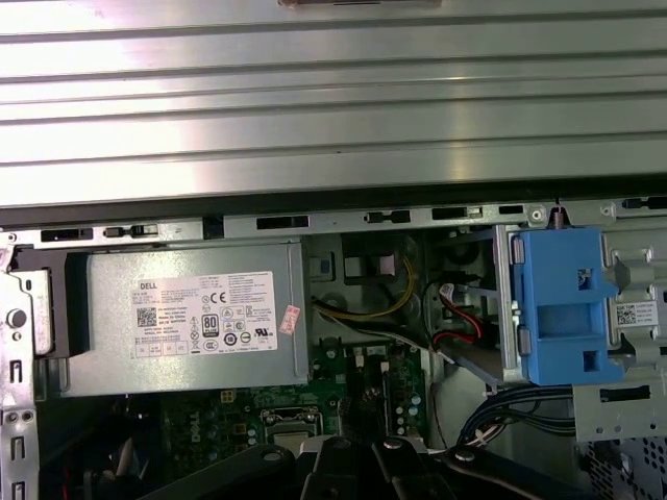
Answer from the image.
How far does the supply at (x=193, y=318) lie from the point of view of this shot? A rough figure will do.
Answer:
22 cm
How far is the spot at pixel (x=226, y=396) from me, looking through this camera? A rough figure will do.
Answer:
35 cm
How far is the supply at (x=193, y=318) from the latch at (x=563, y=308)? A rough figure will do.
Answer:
20 cm
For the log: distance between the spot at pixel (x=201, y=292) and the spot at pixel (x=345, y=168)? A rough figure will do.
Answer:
21 cm
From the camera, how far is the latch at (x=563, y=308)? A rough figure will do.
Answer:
22 cm
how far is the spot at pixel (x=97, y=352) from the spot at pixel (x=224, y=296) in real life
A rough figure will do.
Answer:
8 cm
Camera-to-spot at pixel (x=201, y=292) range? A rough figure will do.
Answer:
22 cm
